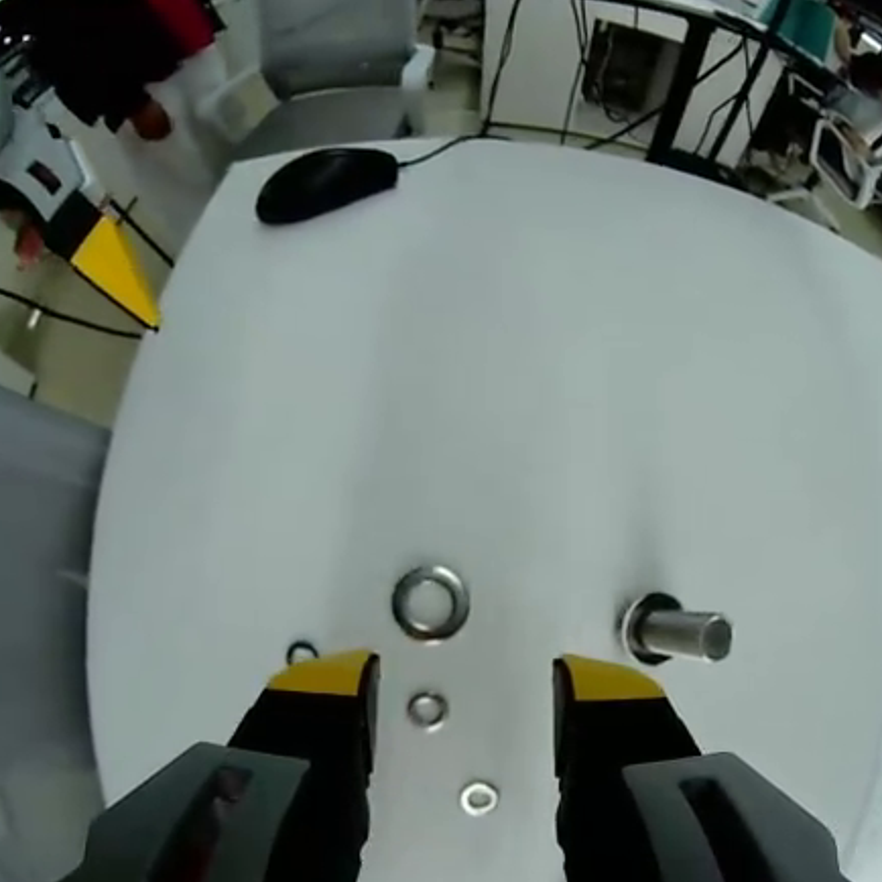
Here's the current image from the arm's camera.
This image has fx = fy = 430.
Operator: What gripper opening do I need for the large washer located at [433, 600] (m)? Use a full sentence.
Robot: To grasp the large washer located at [433, 600], the gripper must open about 0.036 m.
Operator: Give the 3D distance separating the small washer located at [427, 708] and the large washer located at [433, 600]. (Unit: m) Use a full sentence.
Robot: The large washer located at [433, 600] lies at a distance from the small washer located at [427, 708] of about 0.053 m.
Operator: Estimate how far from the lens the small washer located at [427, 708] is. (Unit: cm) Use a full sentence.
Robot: From where the picture was taken, the small washer located at [427, 708] is about 18.1 cm away.
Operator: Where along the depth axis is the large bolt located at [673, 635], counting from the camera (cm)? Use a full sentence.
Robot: The large bolt located at [673, 635] lies at roughly 14.4 cm from the camera.
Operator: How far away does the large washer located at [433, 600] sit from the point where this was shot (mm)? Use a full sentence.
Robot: From the lens, the large washer located at [433, 600] is about 195 mm away.
